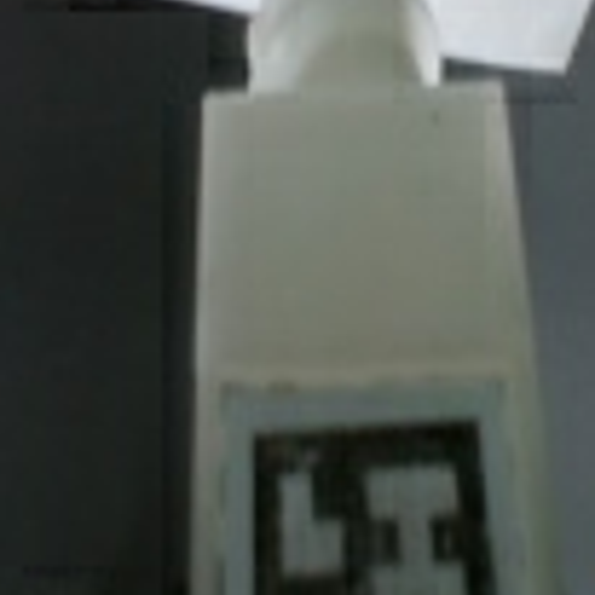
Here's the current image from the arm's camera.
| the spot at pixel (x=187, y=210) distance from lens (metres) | 0.315 |
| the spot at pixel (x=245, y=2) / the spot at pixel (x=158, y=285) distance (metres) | 0.117 |
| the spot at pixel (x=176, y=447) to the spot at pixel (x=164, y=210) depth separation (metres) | 0.072 |
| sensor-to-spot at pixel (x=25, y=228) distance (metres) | 0.319 |
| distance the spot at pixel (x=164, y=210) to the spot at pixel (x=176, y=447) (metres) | 0.089 |
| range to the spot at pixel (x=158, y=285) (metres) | 0.336 |
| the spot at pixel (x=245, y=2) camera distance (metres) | 0.232 |
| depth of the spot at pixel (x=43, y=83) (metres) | 0.286 |
